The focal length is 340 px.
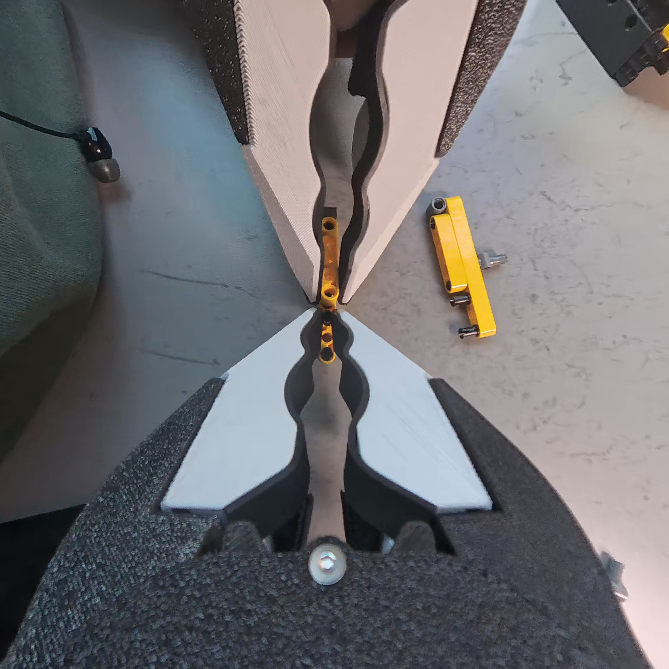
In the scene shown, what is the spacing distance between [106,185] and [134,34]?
3.32 inches

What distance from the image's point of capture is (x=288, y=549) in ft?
0.456

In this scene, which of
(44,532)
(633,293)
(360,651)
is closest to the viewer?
(360,651)

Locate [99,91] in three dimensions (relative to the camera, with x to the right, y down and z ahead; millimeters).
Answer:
(-119, -122, 174)

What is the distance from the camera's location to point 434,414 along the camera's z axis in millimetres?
83

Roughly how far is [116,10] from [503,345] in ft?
0.866

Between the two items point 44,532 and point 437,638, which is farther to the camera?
point 44,532

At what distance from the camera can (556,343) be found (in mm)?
169

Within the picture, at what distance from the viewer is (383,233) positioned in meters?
0.127

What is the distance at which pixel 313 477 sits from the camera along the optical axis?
0.496ft

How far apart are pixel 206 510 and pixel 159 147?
0.179 meters

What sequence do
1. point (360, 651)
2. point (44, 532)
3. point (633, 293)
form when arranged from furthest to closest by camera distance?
point (633, 293) → point (44, 532) → point (360, 651)

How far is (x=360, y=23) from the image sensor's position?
0.116 metres

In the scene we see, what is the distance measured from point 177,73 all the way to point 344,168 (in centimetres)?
10.0

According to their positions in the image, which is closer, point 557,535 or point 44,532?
point 557,535

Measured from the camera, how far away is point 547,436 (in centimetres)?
16.1

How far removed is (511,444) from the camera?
76 mm

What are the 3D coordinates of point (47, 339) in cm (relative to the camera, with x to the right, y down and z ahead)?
(-12.4, 0.2, 14.5)

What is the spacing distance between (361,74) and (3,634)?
0.228 m

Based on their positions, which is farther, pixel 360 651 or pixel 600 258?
pixel 600 258

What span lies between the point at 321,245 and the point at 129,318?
9.8 centimetres

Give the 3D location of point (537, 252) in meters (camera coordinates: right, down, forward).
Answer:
(0.104, -0.042, 0.176)

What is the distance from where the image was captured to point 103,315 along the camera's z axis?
15.6 centimetres
